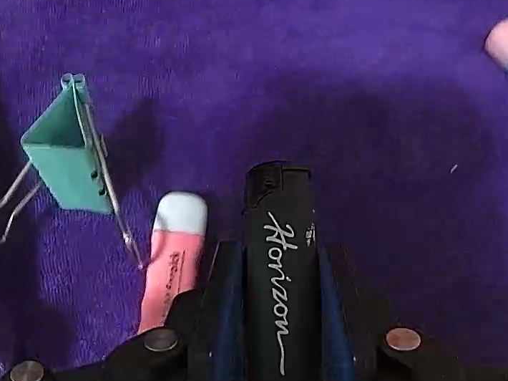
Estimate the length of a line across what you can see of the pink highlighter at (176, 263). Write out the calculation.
Actual size ≈ 1.4 cm
Edges: (150, 260), (198, 267)
Apparent size = √((198 − 150)² + (267 − 260)²) = 49 px
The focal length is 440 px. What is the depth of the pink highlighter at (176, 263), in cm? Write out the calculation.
Distance from the camera = focal length × actual size ÷ apparent size = 440 × 1.4 ÷ 49 = 12.6 cm
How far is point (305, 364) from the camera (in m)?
0.10
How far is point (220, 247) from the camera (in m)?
0.12
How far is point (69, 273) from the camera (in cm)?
12.6
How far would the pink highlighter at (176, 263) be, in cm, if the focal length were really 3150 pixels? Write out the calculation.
Distance from the camera = focal length × actual size ÷ apparent size = 3150 × 1.4 ÷ 49 = 90.0 cm
